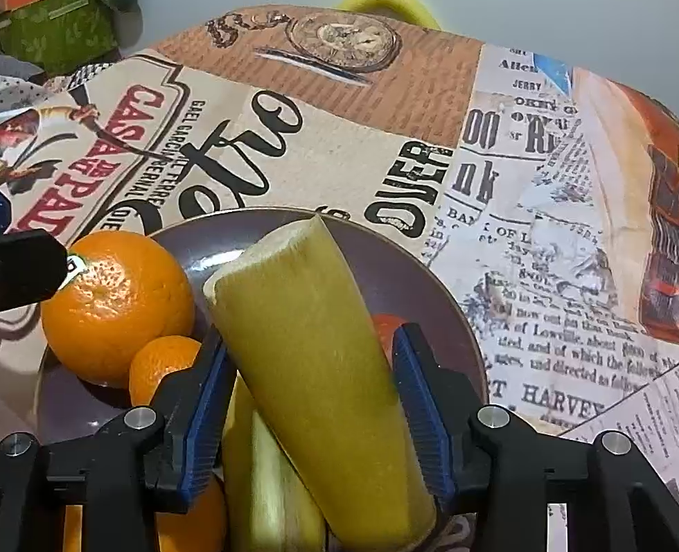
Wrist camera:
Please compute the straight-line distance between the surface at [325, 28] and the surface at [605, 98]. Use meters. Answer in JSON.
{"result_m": 0.317}

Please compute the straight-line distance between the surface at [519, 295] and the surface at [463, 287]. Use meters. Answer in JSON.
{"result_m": 0.033}

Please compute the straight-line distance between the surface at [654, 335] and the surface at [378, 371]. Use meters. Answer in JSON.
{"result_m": 0.202}

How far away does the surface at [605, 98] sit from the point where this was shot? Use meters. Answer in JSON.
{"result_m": 0.351}

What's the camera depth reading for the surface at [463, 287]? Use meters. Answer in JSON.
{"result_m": 0.232}

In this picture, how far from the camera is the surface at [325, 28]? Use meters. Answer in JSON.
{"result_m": 0.427}

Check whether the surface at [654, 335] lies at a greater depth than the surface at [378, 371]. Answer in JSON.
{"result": true}

